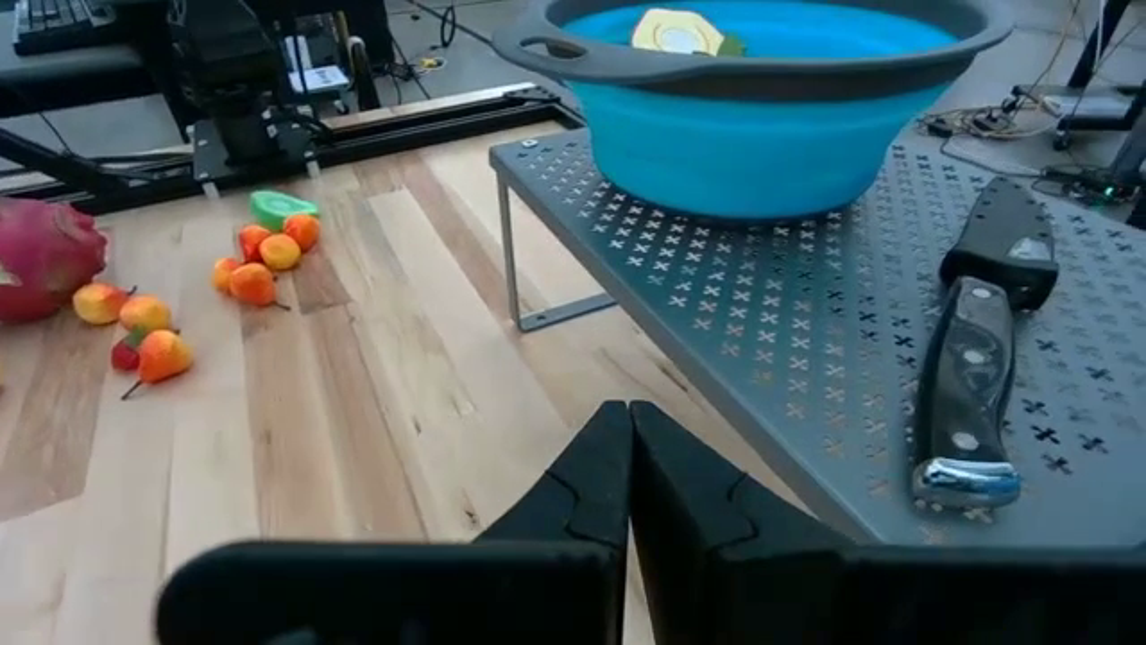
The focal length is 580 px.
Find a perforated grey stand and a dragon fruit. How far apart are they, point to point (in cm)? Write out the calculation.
Perforated grey stand: at (785, 310), depth ≈ 21.5 cm
Dragon fruit: at (54, 244), depth ≈ 42.6 cm
Gap in the image plane ≈ 46.8 cm
Depth gap = 42.6 - 21.5 = 21.1 cm
Distance = √(gap in the image plane² + depth gap²) = √(46.8² + 21.1²) = 51.3 cm
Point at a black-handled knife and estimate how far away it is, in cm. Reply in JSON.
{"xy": [996, 269], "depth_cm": 20.5}
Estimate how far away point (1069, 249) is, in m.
0.236
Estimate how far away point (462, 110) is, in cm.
77.9
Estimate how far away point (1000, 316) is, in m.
0.184
